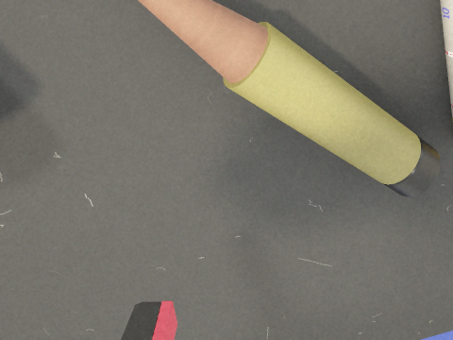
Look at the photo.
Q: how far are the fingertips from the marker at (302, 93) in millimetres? 53 millimetres
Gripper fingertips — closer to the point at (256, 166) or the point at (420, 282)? the point at (256, 166)
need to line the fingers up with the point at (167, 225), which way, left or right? left
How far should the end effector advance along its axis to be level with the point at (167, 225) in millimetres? 50 millimetres
